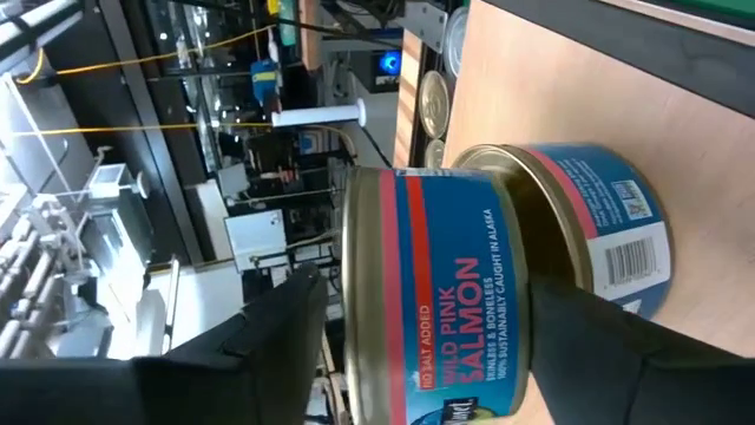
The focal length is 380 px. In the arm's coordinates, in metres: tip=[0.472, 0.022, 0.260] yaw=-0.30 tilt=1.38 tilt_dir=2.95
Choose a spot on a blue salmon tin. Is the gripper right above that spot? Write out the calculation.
Blue salmon tin: pixel (437, 300)
Where the gripper would land: (604, 260)
Error right in the picture: about 0.019 m (measured in the arm's xy plane; from this camera angle, the point appears left of the landing spot)
Error up in the picture: about 0.009 m (measured in the arm's xy plane; from this camera angle, the point appears below the landing spot)
Picture right, in the arm's axes = (cos(yaw), sin(yaw)) = (cos(-0.30), sin(-0.30)) = (0.955, -0.296)
Picture up, in the arm's axes = (-sin(yaw), cos(yaw)) = (0.296, 0.955)
Move = error right * picture right + error up * picture up = 0.019 * (0.955, -0.296) + 0.009 * (0.296, 0.955) = (0.021, 0.003) m
Goal = tip + move = (0.472, 0.022) + (0.021, 0.003) = (0.493, 0.025) m
Distance to move = sqrt(0.021^2 + 0.003^2) = 0.021 m
Lined up (within 0.02 m)? 0.021 >= 0.02, so no
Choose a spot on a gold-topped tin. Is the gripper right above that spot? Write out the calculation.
Gold-topped tin: pixel (591, 213)
Where the gripper would land: (604, 260)
Error right in the picture: about -0.005 m
Error up in the picture: about 0.014 m
Picture right, in the arm's axes = (cos(yaw), sin(yaw)) = (cos(-0.30), sin(-0.30)) = (0.955, -0.296)
Picture up, in the arm's axes = (-sin(yaw), cos(yaw)) = (0.296, 0.955)
Move = error right * picture right + error up * picture up = -0.005 * (0.955, -0.296) + 0.014 * (0.296, 0.955) = (-0.001, 0.015) m
Goal = tip + move = (0.472, 0.022) + (-0.001, 0.015) = (0.471, 0.037) m
Distance to move = sqrt((-0.001)^2 + 0.015^2) = 0.015 m
Lined up (within 0.02 m)? 0.015 < 0.02, so yes
